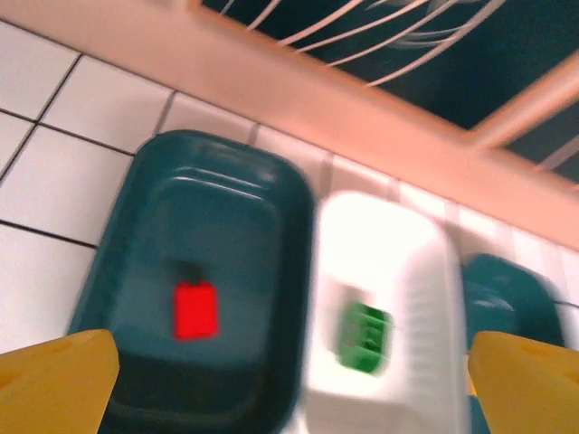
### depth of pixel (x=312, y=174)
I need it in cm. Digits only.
42.9

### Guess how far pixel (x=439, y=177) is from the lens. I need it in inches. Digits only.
18.4

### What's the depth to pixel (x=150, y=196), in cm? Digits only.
33.1

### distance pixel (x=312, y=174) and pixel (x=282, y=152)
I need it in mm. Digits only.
45

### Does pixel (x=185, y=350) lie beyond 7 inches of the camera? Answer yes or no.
Yes

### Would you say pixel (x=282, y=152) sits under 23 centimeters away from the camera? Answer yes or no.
No

